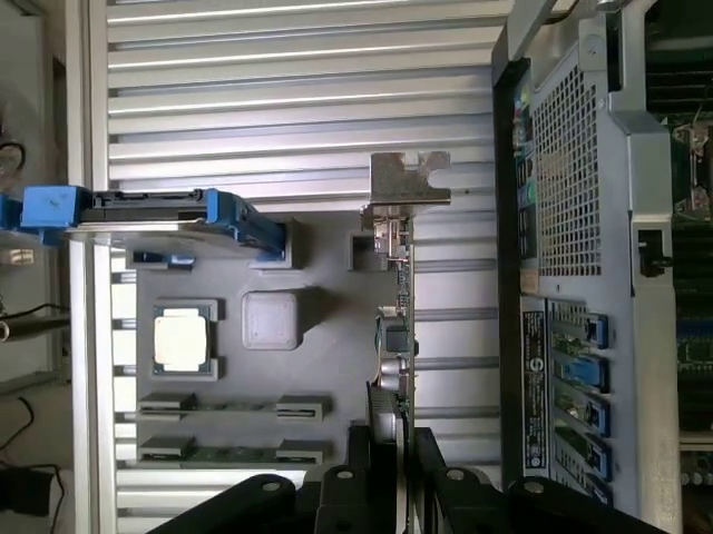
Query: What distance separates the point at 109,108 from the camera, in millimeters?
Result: Looks like 378 millimeters.
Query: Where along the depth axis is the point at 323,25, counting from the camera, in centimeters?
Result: Roughly 36.7 centimeters.
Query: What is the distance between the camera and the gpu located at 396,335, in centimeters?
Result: Its depth is about 13.7 centimeters.
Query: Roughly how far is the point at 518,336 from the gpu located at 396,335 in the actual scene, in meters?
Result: They're about 0.227 meters apart.
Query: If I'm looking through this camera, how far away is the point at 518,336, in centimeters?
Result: 33.3 centimeters.
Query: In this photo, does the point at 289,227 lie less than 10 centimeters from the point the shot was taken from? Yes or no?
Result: no
